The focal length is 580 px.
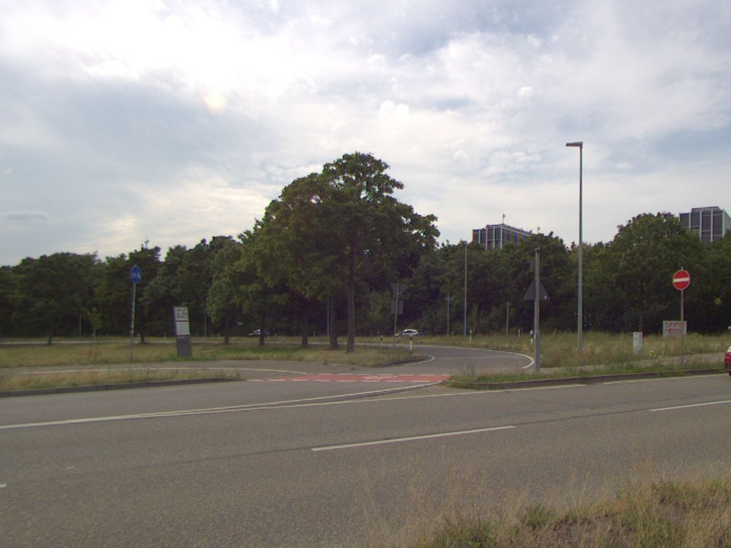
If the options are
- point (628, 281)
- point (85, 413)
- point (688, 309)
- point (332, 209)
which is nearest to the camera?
point (85, 413)

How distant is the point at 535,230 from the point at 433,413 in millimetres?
61283

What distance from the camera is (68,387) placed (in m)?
13.8

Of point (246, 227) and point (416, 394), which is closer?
point (416, 394)

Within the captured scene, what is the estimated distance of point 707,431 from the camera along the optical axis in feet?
23.6

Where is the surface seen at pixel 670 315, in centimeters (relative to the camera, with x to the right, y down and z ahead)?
(3453, 441, 6373)

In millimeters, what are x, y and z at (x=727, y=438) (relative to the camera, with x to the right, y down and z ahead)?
(4396, 1916, 6727)

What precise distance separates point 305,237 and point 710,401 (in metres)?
23.6

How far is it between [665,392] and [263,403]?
777cm

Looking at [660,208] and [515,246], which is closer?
[660,208]

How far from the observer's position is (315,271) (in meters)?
28.8

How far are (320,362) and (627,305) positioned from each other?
5938 cm

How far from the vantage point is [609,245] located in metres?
58.9

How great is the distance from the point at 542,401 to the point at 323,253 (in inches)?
839

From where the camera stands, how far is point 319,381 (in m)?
14.6

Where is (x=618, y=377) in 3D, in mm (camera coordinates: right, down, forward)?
(6454, 2527, 14342)

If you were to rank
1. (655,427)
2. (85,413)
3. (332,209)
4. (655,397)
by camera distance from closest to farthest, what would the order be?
(655,427)
(85,413)
(655,397)
(332,209)

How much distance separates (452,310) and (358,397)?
6629 centimetres

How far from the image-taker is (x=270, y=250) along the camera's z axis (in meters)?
30.6

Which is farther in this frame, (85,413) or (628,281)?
(628,281)

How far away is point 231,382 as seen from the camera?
14.7 m

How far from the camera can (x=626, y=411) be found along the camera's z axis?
8785mm

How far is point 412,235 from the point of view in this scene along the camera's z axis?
32135 millimetres
